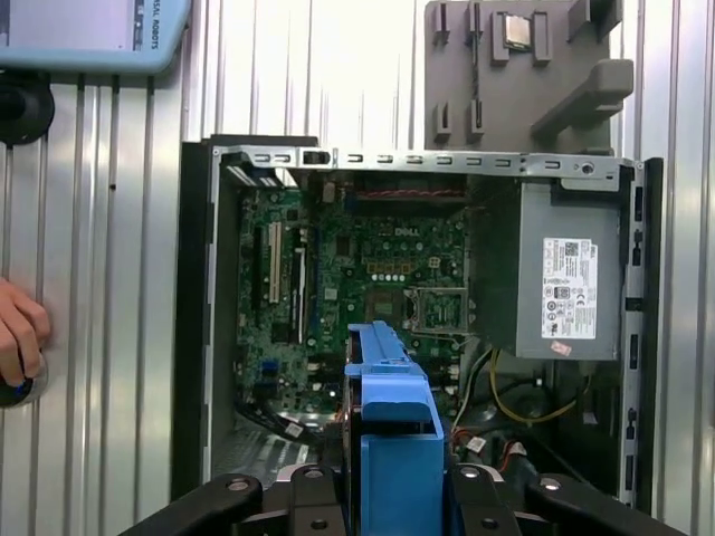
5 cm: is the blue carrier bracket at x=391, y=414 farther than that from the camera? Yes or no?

Yes

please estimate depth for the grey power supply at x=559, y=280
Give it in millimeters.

342 mm

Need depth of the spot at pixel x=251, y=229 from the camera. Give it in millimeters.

483 mm

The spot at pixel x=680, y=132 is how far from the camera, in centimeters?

50.0 cm

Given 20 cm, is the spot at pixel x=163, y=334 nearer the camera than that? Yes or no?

No

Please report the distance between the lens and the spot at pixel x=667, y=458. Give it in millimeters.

502 mm

